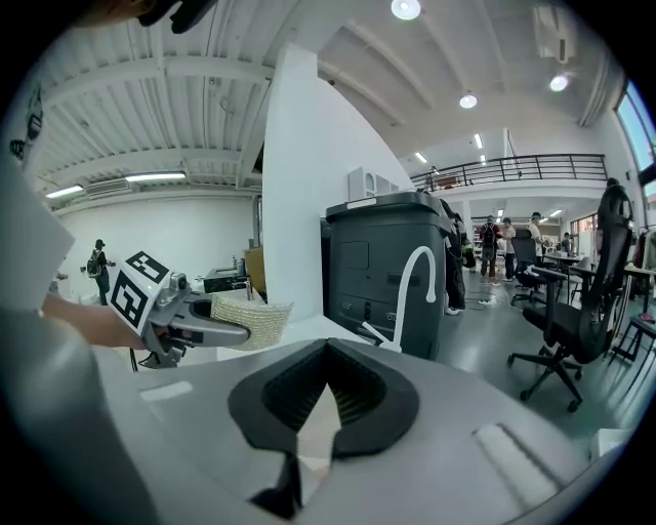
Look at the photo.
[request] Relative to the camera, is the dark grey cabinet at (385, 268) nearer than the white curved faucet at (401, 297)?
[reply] Nope.
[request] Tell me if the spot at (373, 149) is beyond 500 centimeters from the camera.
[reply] Nope.
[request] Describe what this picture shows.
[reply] A wide fisheye view from a gripper shows a bright indoor workspace with another gripper holding a woven item, a large dark container, office chairs and several people in the background.
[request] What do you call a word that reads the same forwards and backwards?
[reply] A word that reads the same in both directions is called a palindrome.
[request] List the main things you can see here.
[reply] There is a gripper with a black-and-white marker, a woven item, a large boxy container, a curved pipe, office chairs, tables, a railing, ceiling lights and some people.
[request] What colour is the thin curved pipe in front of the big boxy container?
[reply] White
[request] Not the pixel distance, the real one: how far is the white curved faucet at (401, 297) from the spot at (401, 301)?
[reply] 0.9 centimeters.
